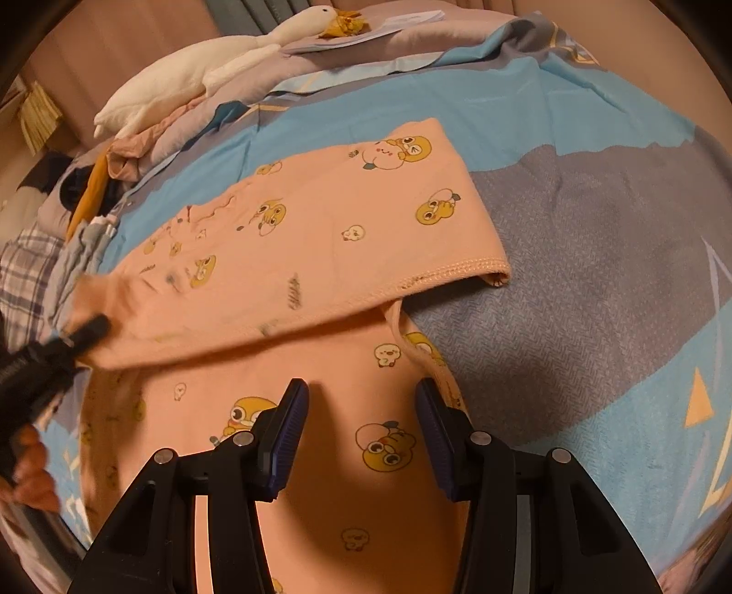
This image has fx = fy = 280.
Operator: distance from camera to the small peach garment seen at 320,238 in m? It may not be in the frame, in which case answer "absent".
Robot: 0.162 metres
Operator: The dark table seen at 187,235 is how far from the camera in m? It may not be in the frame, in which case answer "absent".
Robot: absent
Operator: From the camera, how far is the bed sheet seen at 572,137 in m? It may not be in the frame, in which case answer "absent".
Robot: 0.159 metres
